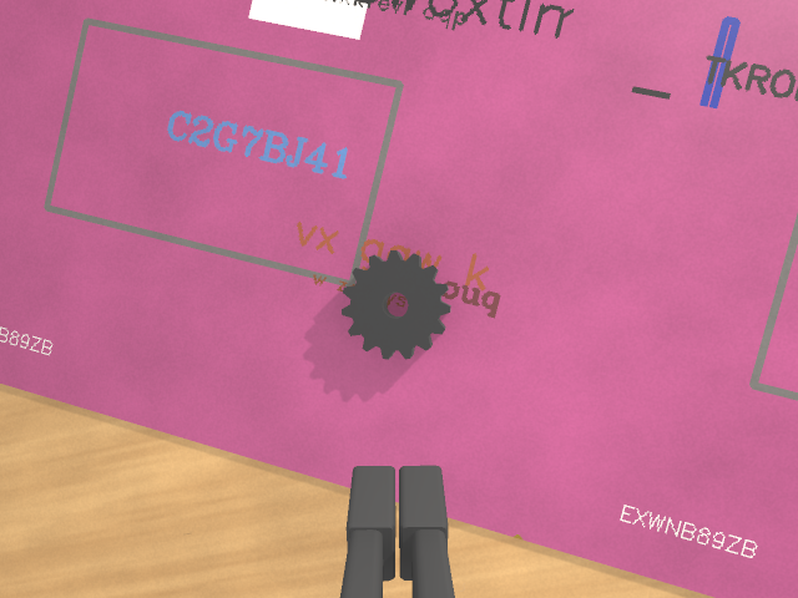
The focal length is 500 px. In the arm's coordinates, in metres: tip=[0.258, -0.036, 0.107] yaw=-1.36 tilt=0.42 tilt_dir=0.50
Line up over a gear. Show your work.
Gear: pixel (377, 310)
Going straight down, the gripper lands at: (415, 434)
Error right in the image ≈ -0.009 m
Error up in the image ≈ 0.035 m
Image right, in the arm's axes = (cos(yaw), sin(yaw)) = (cos(-1.36), sin(-1.36)) = (0.209, -0.978)
Image up, in the arm's axes = (-sin(yaw), cos(yaw)) = (0.978, 0.209)
Move = error right × image right + error up × image up = -0.009 × (0.209, -0.978) + 0.035 × (0.978, 0.209) = (0.032, 0.016) m
Target = tip + move = (0.258, -0.036) + (0.032, 0.016) = (0.290, -0.020) m
Length of the move = √(0.032² + 0.016²) = 0.036 m
Lined up already (within 0.02 m)? 0.036 ≥ 0.02, so no
